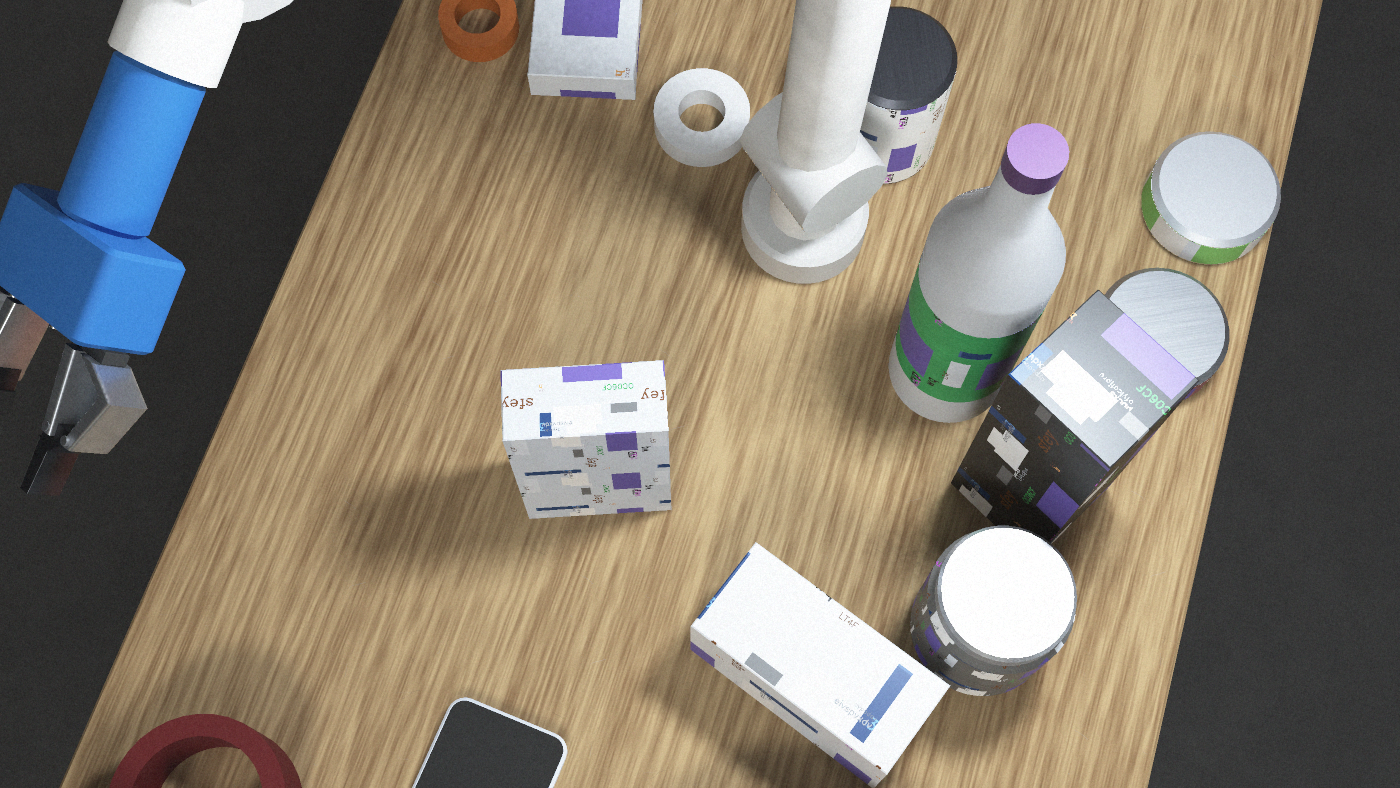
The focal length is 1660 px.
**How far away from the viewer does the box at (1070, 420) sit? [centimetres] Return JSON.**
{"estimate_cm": 85.9}

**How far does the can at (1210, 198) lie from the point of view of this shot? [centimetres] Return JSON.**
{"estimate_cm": 108.8}

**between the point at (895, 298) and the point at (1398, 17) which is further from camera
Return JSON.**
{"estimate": "point at (1398, 17)"}

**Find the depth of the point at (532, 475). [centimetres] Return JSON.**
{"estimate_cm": 96.1}

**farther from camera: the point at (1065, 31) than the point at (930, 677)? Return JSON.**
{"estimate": true}

